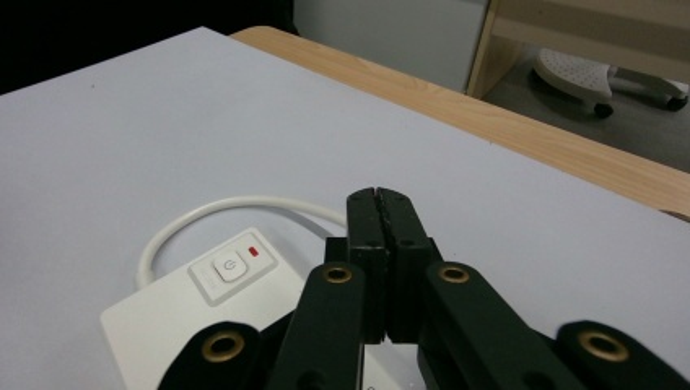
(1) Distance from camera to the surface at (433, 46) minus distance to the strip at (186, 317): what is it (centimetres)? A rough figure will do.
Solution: 121 centimetres.
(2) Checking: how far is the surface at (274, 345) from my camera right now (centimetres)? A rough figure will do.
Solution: 6 centimetres.
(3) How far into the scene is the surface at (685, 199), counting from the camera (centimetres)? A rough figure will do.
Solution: 28 centimetres.
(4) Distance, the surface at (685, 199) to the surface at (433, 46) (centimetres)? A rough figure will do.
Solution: 124 centimetres.
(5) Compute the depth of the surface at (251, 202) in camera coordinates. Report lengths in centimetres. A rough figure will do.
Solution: 24 centimetres.
